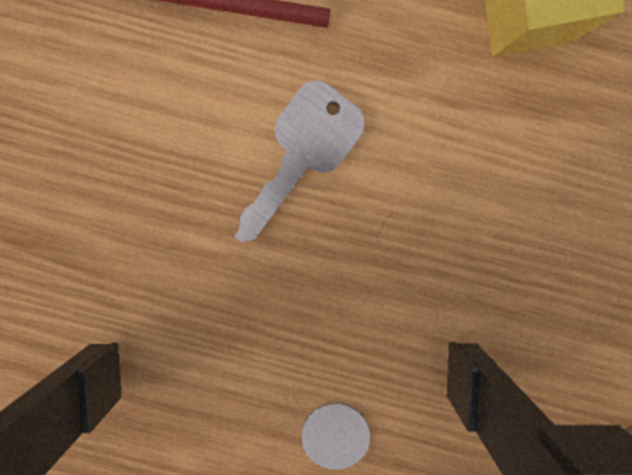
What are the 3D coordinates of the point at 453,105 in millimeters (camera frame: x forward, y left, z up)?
(134, -41, 39)

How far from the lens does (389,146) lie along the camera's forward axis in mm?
135

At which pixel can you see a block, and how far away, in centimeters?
(549, 0), 10.8 centimeters

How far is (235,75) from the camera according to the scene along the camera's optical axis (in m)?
0.133

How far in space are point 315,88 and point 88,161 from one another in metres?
0.072

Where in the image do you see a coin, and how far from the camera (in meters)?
[335,436], 0.143 meters

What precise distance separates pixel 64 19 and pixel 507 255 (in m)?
0.150

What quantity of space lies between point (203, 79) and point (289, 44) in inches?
1.08

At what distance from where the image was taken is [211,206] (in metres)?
0.138

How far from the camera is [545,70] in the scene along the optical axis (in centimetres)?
13.2

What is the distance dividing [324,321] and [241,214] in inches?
1.65

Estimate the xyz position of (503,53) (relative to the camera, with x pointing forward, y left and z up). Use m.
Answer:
(0.129, -0.054, 0.053)

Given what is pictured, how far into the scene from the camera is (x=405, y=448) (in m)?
0.146

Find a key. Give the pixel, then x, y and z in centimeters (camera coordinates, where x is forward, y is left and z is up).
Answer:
(305, 147), at (13.2, 0.3, 2.6)

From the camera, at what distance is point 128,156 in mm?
136

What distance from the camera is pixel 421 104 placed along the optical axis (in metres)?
0.134

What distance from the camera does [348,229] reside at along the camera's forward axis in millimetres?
138
